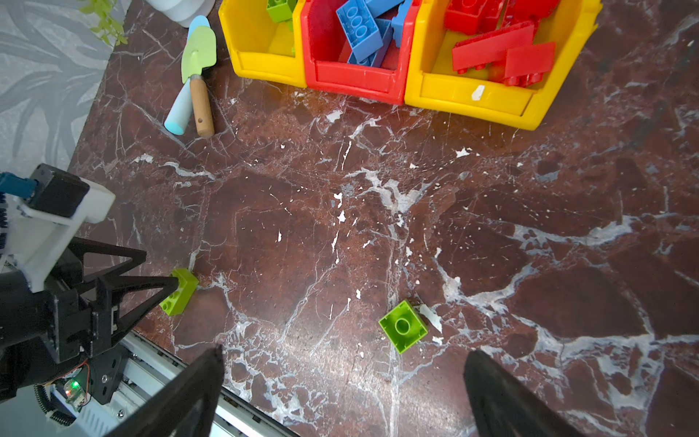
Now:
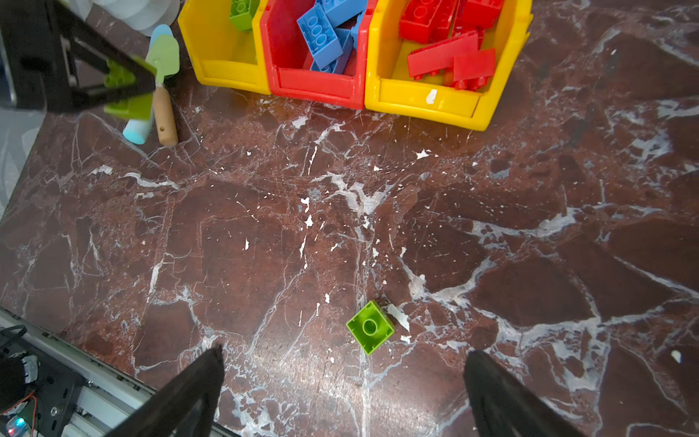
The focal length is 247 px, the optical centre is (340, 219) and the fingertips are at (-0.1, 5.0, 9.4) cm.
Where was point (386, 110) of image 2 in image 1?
[427, 106]
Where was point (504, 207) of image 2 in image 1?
[550, 211]
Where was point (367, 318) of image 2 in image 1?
[399, 317]
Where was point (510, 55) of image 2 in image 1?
[573, 49]
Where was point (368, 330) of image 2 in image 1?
[401, 329]
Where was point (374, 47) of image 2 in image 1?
[420, 40]
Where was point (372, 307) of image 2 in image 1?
[405, 306]
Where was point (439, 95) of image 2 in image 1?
[487, 92]
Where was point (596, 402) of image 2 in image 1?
[644, 422]
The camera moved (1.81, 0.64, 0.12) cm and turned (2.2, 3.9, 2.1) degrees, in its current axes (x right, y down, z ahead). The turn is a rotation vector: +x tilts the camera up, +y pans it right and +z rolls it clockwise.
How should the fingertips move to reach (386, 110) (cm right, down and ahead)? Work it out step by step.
Same point in image 1: (427, 106)
Lens distortion: small
Corrected for the turn = (427, 106) rotated by (-2.2, -3.9, -2.1) degrees = (403, 117)
Shift in x = 403 - 386 = 17 px
Pixels from centre = 403 - 340 = 63 px
Depth = (focal length * move right - pixels from centre * move ahead) / shift = (247 * 1.81 - 63 * 0.12) / 17 = (447.07 - 7.56) / 17 = 439.51 / 17 = 25.9 cm
Right of the camera ~ 4.9 cm
Down from the camera ~ -10.7 cm
From the fingertips = (right, down, depth) - fingertips = (4.9, -10.7, 25.9) - (-0.1, 5.0, 9.4) = (5.0, -15.7, 16.5) cm
Between the fingers? no
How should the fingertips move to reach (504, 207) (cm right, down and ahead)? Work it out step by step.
Same point in image 1: (550, 211)
Lens distortion: small
Corrected for the turn = (550, 211) rotated by (-2.2, -3.9, -2.1) degrees = (522, 214)
Shift in x = 522 - 504 = 18 px
Pixels from centre = 522 - 340 = 182 px
Depth = (focal length * move right - pixels from centre * move ahead) / shift = (247 * 1.81 - 182 * 0.12) / 18 = (447.07 - 21.84) / 18 = 425.23 / 18 = 23.6 cm
Right of the camera = (x - centre x) * depth / focal length = (504 - 340) * 23.6 / 247 = 15.7 cm
Down from the camera = (y - centre y) * depth / focal length = (207 - 219) * 23.6 / 247 = -1.1 cm
From the fingertips = (right, down, depth) - fingertips = (15.7, -1.1, 23.6) - (-0.1, 5.0, 9.4) = (15.8, -6.1, 14.2) cm
Between the fingers? no
